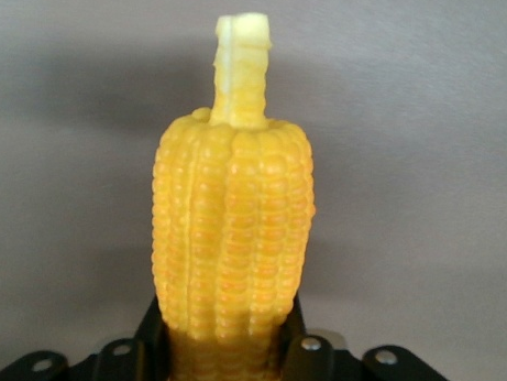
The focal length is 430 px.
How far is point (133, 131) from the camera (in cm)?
18.0
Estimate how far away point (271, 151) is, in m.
0.109
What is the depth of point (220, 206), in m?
0.107
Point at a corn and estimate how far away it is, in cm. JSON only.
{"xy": [232, 172], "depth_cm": 10.6}
